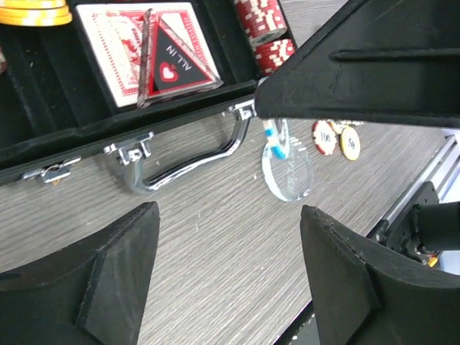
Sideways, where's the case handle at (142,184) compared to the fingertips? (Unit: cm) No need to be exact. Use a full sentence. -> The left/right displacement of the case handle at (142,184) relative to the tool tip is 6 cm left.
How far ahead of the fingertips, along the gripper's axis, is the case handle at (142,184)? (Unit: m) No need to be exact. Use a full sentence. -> In the pointing direction, the distance still to close between the jaws and the case handle at (142,184) is 0.06 m.
